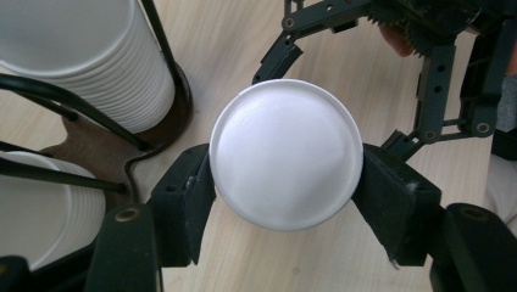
The real-world width of the white paper cup at 285,145 is close to 2.0 in.
The white paper cup at 285,145 lies at roughly 3.5 in from the camera.
In camera coordinates, the top cup at 40,54 has a depth of 4.5 in.
